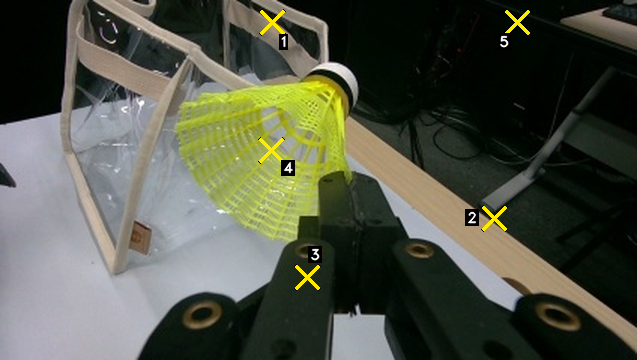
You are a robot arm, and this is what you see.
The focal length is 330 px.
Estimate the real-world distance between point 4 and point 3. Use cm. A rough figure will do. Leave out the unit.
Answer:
12
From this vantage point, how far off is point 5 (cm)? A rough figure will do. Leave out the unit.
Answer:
85
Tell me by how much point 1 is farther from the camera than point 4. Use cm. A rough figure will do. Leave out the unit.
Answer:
18
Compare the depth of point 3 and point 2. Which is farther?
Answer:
point 2
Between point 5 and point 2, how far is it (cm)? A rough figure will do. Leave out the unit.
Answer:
75
